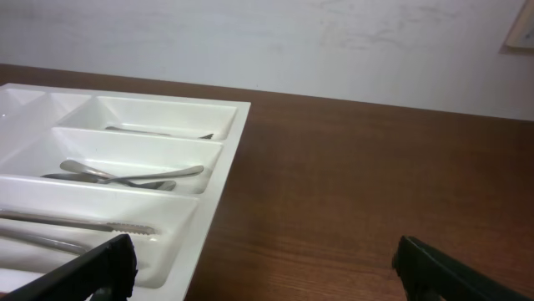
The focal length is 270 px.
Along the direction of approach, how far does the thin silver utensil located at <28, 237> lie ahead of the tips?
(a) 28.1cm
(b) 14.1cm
b
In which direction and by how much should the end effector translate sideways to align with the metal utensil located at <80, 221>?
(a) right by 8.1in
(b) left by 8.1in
b
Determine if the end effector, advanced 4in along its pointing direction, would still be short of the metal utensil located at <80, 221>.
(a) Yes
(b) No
a
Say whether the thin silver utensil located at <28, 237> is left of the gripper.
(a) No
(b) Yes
b
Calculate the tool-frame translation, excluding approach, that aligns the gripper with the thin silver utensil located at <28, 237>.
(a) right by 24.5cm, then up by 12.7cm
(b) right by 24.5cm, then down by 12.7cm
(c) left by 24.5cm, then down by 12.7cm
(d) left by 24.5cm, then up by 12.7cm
c
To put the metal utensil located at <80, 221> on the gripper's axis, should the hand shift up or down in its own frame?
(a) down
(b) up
a
